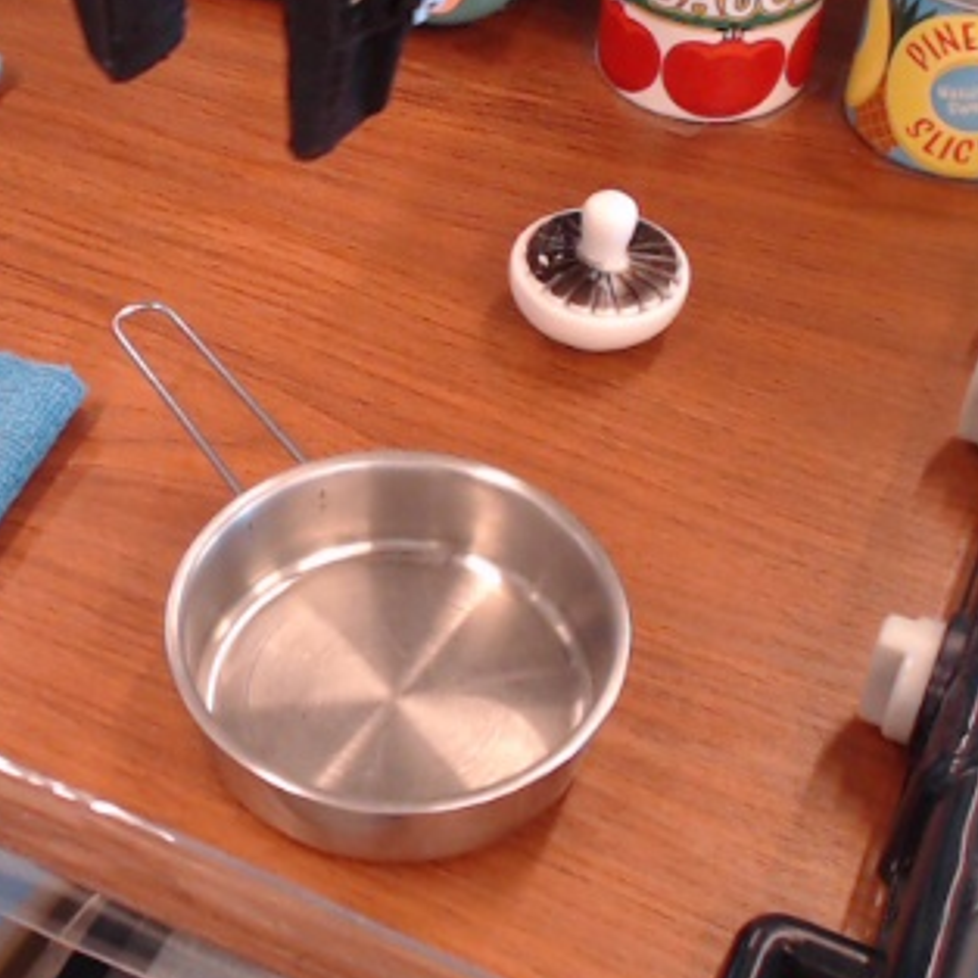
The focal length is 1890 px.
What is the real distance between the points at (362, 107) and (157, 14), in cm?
5.8
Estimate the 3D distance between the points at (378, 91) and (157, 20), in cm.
5.9
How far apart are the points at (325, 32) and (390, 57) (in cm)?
3.0
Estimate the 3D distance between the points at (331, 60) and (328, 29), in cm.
0.7
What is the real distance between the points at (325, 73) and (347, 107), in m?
0.010
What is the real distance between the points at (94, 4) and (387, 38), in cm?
6.7
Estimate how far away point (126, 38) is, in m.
0.429
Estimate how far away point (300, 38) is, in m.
0.385
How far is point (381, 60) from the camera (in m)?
0.408
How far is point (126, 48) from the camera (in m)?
0.431
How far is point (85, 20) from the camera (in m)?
0.425
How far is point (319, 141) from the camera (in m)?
0.401
